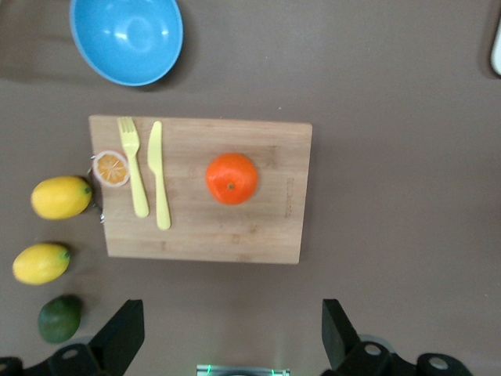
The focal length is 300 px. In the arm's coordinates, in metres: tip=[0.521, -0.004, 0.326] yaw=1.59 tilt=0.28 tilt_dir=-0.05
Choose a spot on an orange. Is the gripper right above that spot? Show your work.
Orange: at (232, 175)
Going straight down, the gripper lands at: (249, 161)
Error right in the picture ~ -0.022 m
Error up in the picture ~ -0.013 m
Picture right, in the arm's axes = (cos(yaw), sin(yaw)) = (cos(1.59), sin(1.59)) = (-0.019, 1.000)
Picture up, in the arm's axes = (-sin(yaw), cos(yaw)) = (-1.000, -0.019)
Move = error right * picture right + error up * picture up = -0.022 * (-0.019, 1.000) + (-0.013) * (-1.000, -0.019) = (0.013, -0.022) m
New position = tip + move = (0.521, -0.004) + (0.013, -0.022) = (0.534, -0.026) m
Distance to move = sqrt(0.013**2 + (-0.022)**2) = 0.026 m
Lined up (within 0.02 m)? 0.026 >= 0.02, so no
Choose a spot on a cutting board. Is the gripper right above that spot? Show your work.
Cutting board: at (260, 230)
Going straight down, the gripper lands at: (249, 161)
Error right in the picture ~ 0.016 m
Error up in the picture ~ -0.126 m
Picture right, in the arm's axes = (cos(yaw), sin(yaw)) = (cos(1.59), sin(1.59)) = (-0.019, 1.000)
Picture up, in the arm's axes = (-sin(yaw), cos(yaw)) = (-1.000, -0.019)
Move = error right * picture right + error up * picture up = 0.016 * (-0.019, 1.000) + (-0.126) * (-1.000, -0.019) = (0.126, 0.018) m
New position = tip + move = (0.521, -0.004) + (0.126, 0.018) = (0.647, 0.014) m
Distance to move = sqrt(0.126**2 + 0.018**2) = 0.127 m
Lined up (within 0.02 m)? 0.127 >= 0.02, so no
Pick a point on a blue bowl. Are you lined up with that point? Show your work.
Blue bowl: at (129, 39)
Going straight down, the gripper lands at: (249, 161)
Error right in the picture ~ -0.162 m
Error up in the picture ~ 0.165 m
Picture right, in the arm's axes = (cos(yaw), sin(yaw)) = (cos(1.59), sin(1.59)) = (-0.019, 1.000)
Picture up, in the arm's axes = (-sin(yaw), cos(yaw)) = (-1.000, -0.019)
Move = error right * picture right + error up * picture up = -0.162 * (-0.019, 1.000) + 0.165 * (-1.000, -0.019) = (-0.162, -0.165) m
New position = tip + move = (0.521, -0.004) + (-0.162, -0.165) = (0.359, -0.169) m
Distance to move = sqrt((-0.162)**2 + (-0.165)**2) = 0.231 m
Lined up (within 0.02 m)? 0.231 >= 0.02, so no
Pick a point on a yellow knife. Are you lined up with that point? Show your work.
Yellow knife: at (155, 164)
Going straight down, the gripper lands at: (249, 161)
Error right in the picture ~ -0.144 m
Error up in the picture ~ -0.009 m
Picture right, in the arm's axes = (cos(yaw), sin(yaw)) = (cos(1.59), sin(1.59)) = (-0.019, 1.000)
Picture up, in the arm's axes = (-sin(yaw), cos(yaw)) = (-1.000, -0.019)
Move = error right * picture right + error up * picture up = -0.144 * (-0.019, 1.000) + (-0.009) * (-1.000, -0.019) = (0.012, -0.144) m
New position = tip + move = (0.521, -0.004) + (0.012, -0.144) = (0.533, -0.148) m
Distance to move = sqrt(0.012**2 + (-0.144)**2) = 0.144 m
Lined up (within 0.02 m)? 0.144 >= 0.02, so no
